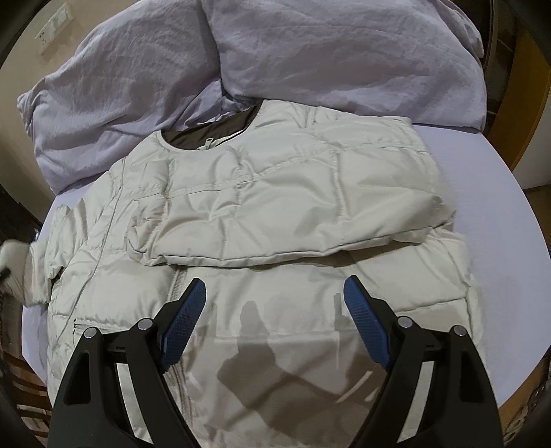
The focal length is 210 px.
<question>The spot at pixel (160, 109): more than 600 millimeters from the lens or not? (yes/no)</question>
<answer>no</answer>
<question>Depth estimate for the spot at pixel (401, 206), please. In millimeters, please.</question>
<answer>139</answer>
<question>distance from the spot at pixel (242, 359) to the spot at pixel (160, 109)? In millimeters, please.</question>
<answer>420</answer>
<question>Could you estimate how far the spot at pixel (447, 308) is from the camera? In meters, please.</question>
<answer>0.126</answer>
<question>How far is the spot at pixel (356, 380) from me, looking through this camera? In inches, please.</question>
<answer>4.2</answer>
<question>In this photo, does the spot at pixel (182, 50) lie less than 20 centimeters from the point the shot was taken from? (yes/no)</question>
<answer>no</answer>
